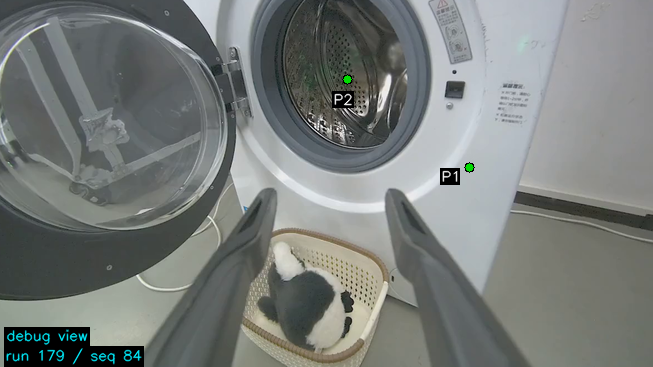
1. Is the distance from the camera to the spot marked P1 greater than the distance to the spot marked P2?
no
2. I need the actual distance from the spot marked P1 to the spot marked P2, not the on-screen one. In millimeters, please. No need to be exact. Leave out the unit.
498
